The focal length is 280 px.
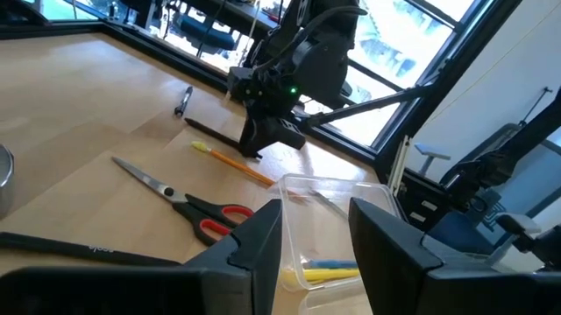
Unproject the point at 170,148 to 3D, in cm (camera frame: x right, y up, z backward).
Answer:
(-16.1, 1.7, -40.5)

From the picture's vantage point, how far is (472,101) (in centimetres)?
301.8

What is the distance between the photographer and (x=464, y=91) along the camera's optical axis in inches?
118.52

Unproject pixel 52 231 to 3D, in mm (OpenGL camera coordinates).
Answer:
(-192, -59, -233)

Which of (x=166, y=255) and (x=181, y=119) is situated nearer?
(x=166, y=255)

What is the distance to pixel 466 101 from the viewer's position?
3026 mm

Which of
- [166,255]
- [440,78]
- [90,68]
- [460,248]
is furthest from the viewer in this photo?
[460,248]

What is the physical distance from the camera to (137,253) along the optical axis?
0.253 meters

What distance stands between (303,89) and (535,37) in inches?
142.94

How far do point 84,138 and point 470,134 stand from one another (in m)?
3.649

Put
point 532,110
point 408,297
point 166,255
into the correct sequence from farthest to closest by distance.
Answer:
1. point 532,110
2. point 166,255
3. point 408,297

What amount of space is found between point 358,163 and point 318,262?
16.53 inches

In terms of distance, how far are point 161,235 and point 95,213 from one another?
0.206 ft

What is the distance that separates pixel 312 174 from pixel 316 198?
0.076 metres

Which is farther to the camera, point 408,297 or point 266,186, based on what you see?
point 266,186

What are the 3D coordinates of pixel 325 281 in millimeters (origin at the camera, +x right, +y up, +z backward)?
(49, -139, -325)

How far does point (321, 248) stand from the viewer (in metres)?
0.379

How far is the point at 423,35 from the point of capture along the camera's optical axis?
3.432 m

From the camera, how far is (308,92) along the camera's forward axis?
0.358 m

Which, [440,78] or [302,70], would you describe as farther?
[440,78]

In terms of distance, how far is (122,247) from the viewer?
251 mm

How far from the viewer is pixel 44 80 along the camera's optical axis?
395 mm

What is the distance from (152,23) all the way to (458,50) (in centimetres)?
209.0
